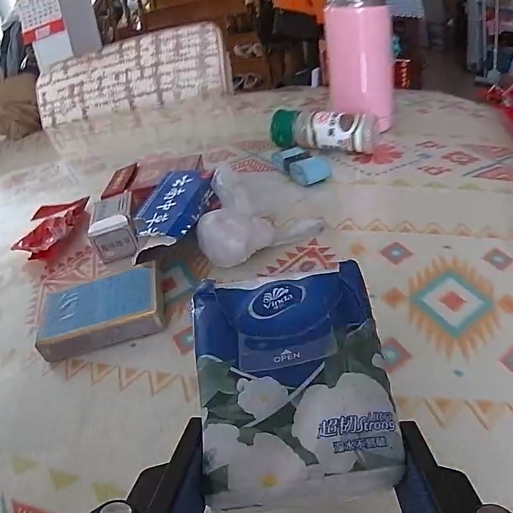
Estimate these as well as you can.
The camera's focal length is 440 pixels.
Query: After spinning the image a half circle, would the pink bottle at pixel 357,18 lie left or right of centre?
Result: Left.
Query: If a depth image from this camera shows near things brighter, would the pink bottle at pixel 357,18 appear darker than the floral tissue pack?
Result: Yes.
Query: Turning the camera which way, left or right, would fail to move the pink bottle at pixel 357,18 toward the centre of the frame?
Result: Left.
